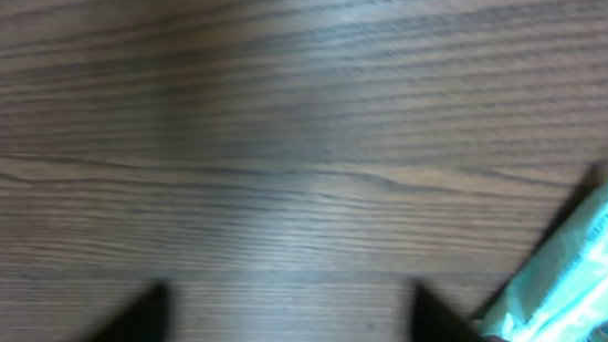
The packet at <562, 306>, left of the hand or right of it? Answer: Right
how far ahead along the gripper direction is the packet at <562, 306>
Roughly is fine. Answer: Approximately 8 cm
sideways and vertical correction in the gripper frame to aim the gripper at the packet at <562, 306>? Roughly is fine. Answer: 16 cm right, 9 cm down
